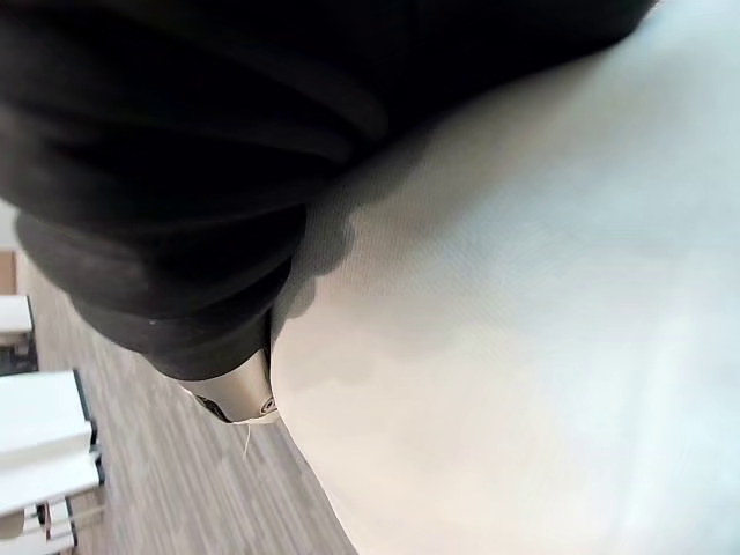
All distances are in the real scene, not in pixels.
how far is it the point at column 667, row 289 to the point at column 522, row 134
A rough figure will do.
2 in
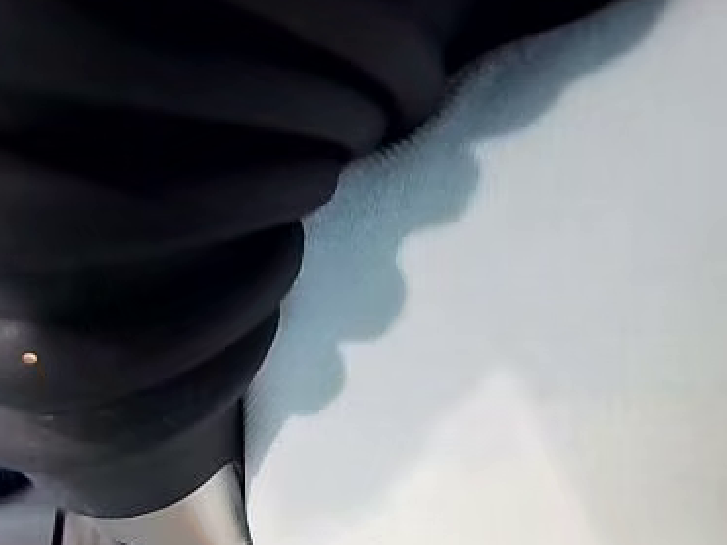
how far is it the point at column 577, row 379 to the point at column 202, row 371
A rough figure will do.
2 in
